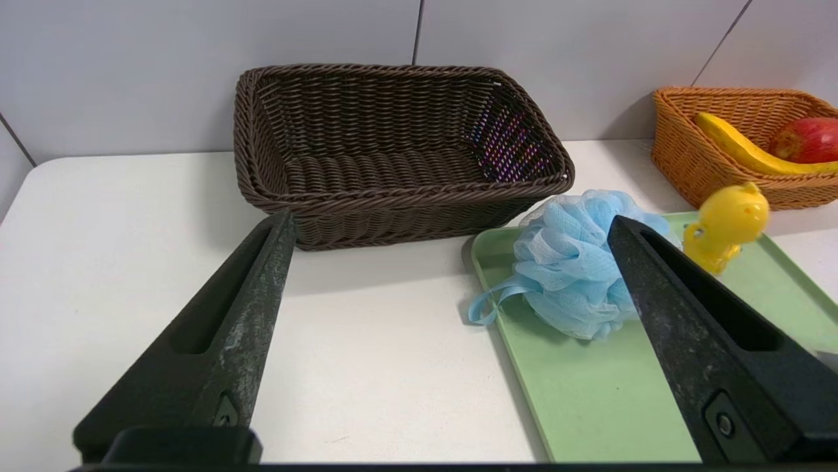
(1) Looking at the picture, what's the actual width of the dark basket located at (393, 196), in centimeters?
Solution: About 19.0 cm.
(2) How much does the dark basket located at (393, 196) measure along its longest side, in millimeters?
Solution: Somewhere around 295 mm.
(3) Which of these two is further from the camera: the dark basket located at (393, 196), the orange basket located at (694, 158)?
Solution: The more distant is the orange basket.
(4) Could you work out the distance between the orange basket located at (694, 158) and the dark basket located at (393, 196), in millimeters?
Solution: About 404 mm apart.
